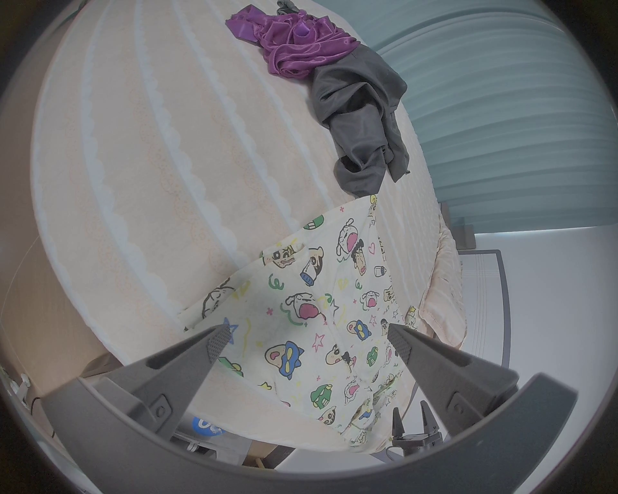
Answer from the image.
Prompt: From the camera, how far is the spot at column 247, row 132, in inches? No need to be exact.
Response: around 7 in

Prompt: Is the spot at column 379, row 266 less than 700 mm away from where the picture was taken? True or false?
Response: true

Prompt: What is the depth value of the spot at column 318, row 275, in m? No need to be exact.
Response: around 0.21 m

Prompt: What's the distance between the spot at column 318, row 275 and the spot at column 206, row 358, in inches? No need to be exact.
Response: around 6 in

